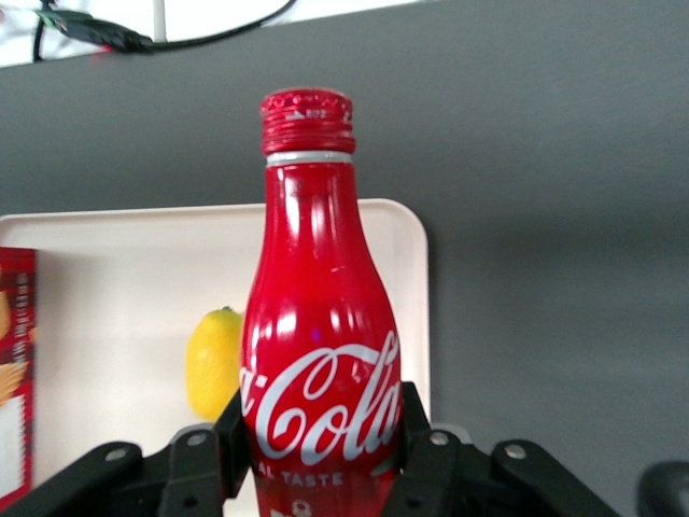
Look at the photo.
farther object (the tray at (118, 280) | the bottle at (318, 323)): tray
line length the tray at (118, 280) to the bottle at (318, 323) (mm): 298
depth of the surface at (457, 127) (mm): 312
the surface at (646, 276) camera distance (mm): 285
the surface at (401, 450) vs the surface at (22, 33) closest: surface at (401, 450)
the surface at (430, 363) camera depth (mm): 304
